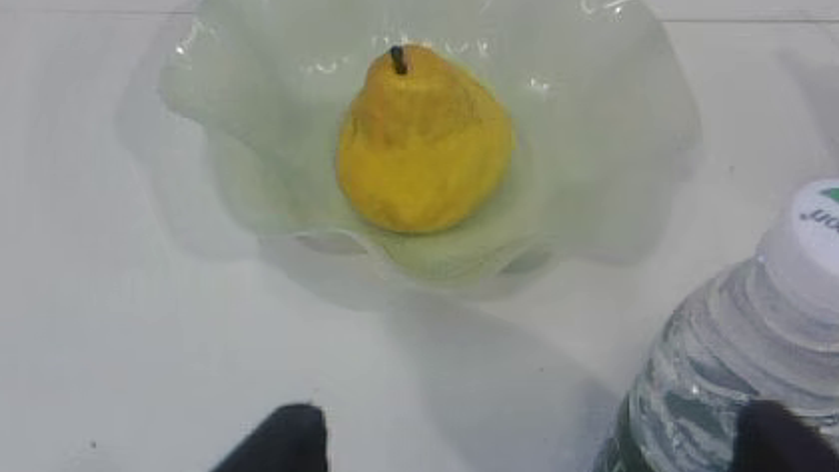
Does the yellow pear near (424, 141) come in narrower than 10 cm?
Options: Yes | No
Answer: Yes
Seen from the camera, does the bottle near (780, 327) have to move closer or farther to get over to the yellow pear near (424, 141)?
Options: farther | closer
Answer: farther
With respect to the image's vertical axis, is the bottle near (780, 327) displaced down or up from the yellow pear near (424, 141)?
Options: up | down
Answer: down
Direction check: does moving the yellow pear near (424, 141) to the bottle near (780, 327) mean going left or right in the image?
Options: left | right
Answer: right
